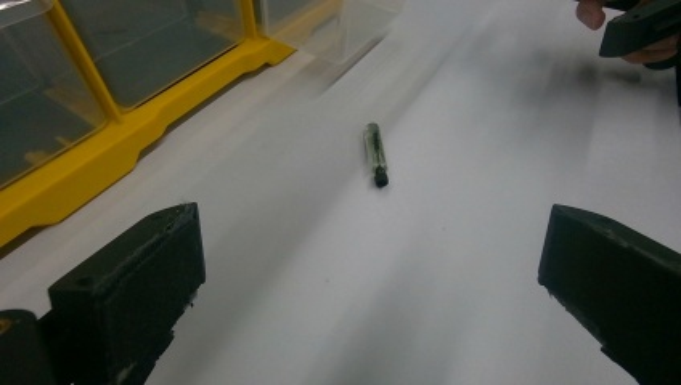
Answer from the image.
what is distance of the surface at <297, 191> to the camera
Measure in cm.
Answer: Looks like 21.0 cm.
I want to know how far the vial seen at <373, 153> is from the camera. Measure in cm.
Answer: I'd say 22.2 cm.
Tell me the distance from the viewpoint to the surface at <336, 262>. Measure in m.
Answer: Roughly 0.183 m from the viewpoint.
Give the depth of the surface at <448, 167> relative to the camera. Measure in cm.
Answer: Estimated at 23.0 cm.
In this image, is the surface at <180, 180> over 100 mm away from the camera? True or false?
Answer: true
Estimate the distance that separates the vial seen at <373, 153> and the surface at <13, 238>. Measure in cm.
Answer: 20.1 cm or so.
